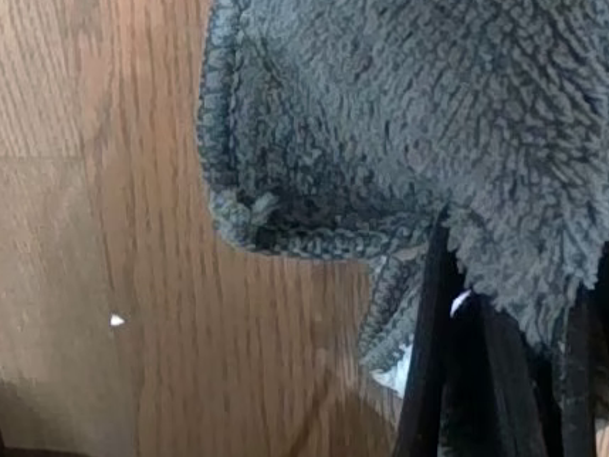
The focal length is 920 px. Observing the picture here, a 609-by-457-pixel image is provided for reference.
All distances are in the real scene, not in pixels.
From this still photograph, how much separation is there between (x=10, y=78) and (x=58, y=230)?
8.3cm

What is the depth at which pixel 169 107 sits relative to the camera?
47.7cm

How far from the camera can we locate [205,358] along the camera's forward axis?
21.04 inches

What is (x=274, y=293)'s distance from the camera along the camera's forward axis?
0.510 metres

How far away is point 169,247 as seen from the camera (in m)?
0.510

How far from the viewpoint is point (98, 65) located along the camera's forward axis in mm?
475

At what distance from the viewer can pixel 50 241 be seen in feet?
1.711

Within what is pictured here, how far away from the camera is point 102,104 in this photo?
0.483 metres

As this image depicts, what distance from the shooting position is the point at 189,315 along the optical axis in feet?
1.722

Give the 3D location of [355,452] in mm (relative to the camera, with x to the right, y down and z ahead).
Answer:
(30, 131, 541)

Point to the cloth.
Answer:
(476, 13)

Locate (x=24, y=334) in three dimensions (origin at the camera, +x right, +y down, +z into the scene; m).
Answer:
(-0.156, 0.060, 0.550)
